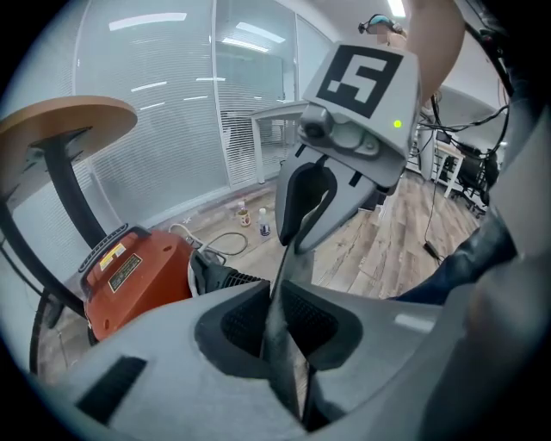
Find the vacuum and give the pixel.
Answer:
[130, 275]

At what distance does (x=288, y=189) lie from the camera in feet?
0.470

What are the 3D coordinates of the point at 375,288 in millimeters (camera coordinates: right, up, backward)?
(460, -328, -467)

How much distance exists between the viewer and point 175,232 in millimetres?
840

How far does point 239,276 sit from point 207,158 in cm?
120.0

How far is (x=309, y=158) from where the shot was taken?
130mm

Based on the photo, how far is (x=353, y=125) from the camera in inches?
3.60

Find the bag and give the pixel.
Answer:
(283,361)

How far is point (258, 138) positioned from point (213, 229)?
996mm

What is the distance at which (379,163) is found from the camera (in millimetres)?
91

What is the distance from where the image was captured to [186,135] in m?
0.820

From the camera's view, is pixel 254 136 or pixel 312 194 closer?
pixel 312 194

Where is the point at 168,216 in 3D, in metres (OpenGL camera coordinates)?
(-0.970, 0.010, -0.982)

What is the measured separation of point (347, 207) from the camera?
107 millimetres

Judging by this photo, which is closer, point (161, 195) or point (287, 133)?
point (161, 195)

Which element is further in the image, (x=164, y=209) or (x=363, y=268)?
(x=164, y=209)

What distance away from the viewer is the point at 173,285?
12.1 cm

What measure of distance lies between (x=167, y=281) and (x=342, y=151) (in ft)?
0.757

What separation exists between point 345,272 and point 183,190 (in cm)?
134.8
